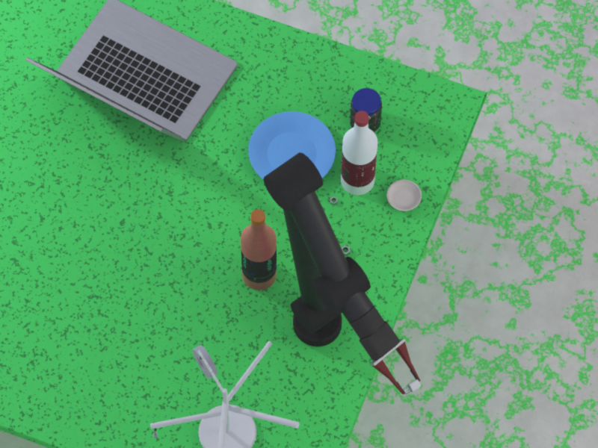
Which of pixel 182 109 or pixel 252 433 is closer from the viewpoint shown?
pixel 252 433

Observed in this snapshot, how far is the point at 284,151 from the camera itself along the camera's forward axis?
5.218m

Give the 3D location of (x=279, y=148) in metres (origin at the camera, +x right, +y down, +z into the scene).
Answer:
(-0.045, -0.169, 5.221)

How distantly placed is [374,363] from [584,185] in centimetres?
146.8

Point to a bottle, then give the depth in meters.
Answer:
(259,253), 4.905 meters

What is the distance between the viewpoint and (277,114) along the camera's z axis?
5.237 meters

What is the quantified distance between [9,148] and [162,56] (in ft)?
1.355

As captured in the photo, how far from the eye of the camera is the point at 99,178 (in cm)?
519.0

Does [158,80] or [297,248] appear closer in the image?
[297,248]

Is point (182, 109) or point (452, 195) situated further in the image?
point (452, 195)

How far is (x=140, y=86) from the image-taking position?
5277mm

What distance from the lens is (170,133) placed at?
5087mm

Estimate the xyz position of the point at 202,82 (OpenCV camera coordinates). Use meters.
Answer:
(-0.219, -0.323, 5.284)

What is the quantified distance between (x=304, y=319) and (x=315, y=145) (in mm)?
482

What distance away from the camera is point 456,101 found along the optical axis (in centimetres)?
528.0

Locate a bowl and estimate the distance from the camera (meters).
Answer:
[404, 195], 5.173 meters

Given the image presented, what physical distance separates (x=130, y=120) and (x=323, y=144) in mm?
442

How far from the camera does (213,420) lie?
16.178 feet

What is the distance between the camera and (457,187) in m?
5.969
